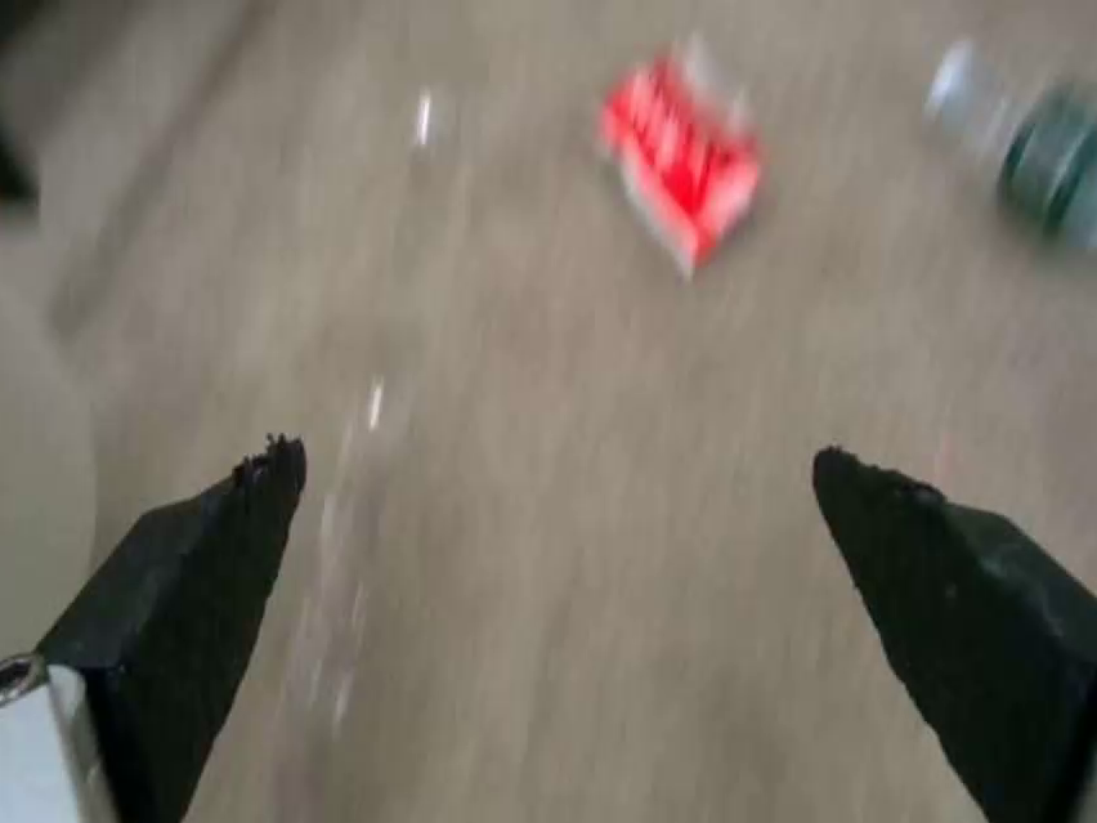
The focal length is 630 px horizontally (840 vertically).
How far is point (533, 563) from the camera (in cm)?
39.9
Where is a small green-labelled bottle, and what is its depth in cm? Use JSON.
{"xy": [1044, 168], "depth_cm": 42.7}
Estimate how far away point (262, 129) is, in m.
0.664
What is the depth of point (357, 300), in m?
0.525
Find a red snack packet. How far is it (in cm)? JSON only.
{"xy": [680, 161], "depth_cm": 51.6}
